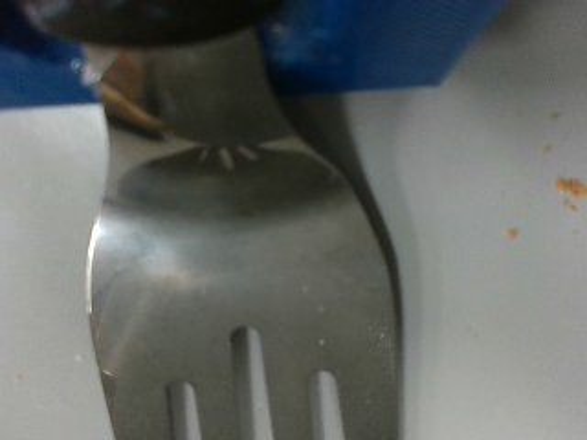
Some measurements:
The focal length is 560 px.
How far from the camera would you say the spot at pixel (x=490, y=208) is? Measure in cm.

approx. 7.8 centimeters

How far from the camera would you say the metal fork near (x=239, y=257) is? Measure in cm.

approx. 7.6 centimeters

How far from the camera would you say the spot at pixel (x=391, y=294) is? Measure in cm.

approx. 7.7 centimeters

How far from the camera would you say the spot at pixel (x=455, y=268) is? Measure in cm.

approx. 8.0 centimeters

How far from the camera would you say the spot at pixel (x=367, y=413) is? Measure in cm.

approx. 8.3 centimeters

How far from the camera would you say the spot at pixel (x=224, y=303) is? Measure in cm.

approx. 7.8 centimeters

